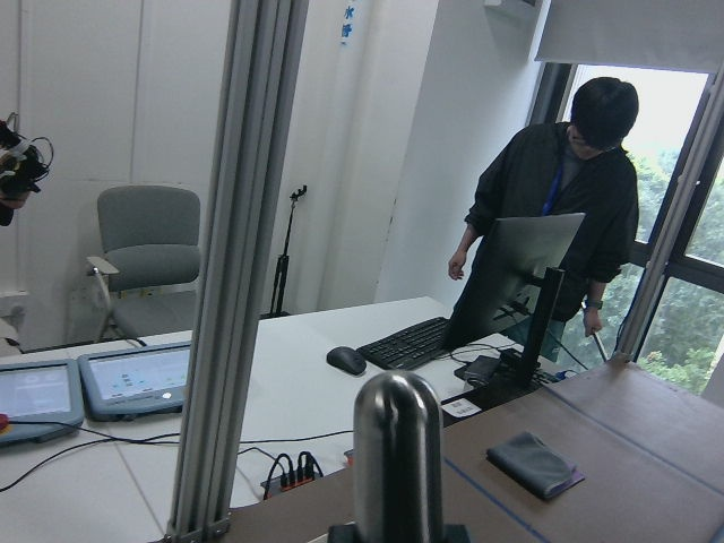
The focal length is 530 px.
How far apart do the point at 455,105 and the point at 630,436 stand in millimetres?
1756

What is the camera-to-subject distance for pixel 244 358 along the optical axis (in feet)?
1.839

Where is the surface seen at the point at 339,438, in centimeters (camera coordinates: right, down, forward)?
(-4.4, 31.6, 101.6)

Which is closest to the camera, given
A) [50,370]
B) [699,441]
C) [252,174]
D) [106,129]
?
[252,174]

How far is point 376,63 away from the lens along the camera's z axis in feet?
7.800

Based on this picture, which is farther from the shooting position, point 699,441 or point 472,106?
point 472,106

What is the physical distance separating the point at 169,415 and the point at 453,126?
6.391ft

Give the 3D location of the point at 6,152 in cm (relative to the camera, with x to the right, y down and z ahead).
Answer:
(-66.2, -22.8, 97.2)

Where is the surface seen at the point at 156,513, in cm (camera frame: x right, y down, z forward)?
(-27.5, 31.9, 70.2)

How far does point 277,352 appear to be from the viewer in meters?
1.311

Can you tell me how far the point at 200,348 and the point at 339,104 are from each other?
214.6cm

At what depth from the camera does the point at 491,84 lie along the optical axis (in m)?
2.522

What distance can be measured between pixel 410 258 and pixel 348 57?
0.974 metres

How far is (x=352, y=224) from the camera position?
2593 millimetres

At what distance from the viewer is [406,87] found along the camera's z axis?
2.277 meters

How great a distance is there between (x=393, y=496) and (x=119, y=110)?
238.1cm

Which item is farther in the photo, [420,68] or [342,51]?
[342,51]

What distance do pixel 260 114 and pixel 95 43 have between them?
194.2 cm

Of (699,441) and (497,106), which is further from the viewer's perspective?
(497,106)

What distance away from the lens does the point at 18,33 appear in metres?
1.852

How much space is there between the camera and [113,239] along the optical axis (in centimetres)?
216.8

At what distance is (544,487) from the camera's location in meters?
0.812

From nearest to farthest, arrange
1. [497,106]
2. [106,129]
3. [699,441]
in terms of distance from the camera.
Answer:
[699,441]
[106,129]
[497,106]
